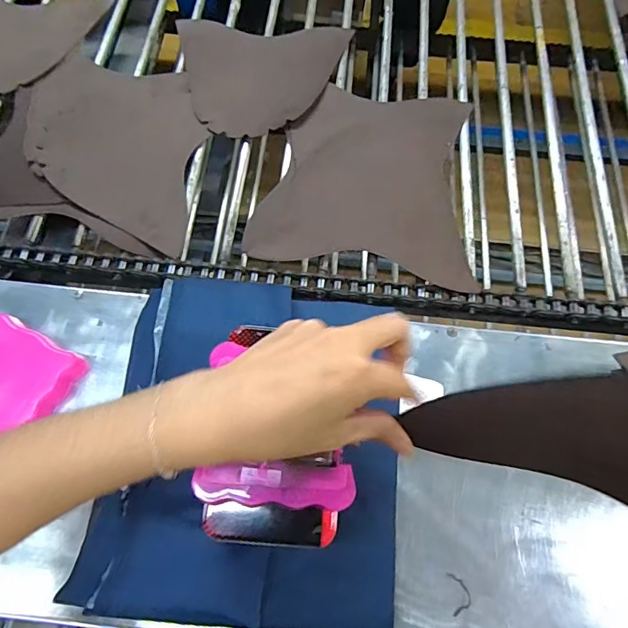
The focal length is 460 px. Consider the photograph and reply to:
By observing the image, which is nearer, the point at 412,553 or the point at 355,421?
the point at 355,421

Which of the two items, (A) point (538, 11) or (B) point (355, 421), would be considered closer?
(B) point (355, 421)

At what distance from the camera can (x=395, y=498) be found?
42.9cm

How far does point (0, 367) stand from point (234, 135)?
1.235 feet

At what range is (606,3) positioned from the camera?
702mm

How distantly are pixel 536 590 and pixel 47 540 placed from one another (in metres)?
0.432

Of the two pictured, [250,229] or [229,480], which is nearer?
[229,480]

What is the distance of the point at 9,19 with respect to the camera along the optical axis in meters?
0.672

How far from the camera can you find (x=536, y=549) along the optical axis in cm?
41.9

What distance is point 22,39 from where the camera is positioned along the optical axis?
0.667 m

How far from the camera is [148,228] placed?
54.2 cm

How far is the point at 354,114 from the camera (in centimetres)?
61.5

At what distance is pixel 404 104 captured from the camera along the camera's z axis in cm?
62.3

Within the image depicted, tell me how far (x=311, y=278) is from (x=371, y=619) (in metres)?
0.328

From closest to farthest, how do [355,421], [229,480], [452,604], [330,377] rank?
[330,377], [355,421], [229,480], [452,604]

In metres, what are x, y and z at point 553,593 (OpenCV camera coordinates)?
(0.205, 0.239, 0.406)

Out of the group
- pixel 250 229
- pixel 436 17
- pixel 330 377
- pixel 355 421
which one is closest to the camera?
pixel 330 377

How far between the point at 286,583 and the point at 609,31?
0.847 metres

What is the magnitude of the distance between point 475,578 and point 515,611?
0.038 meters

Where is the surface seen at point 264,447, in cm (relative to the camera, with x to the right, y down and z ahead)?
(-2.5, 6.5, 22.9)

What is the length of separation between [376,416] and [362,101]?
19.61 inches

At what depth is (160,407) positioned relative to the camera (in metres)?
0.241

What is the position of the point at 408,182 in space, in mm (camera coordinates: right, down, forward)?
(122, -170, 592)
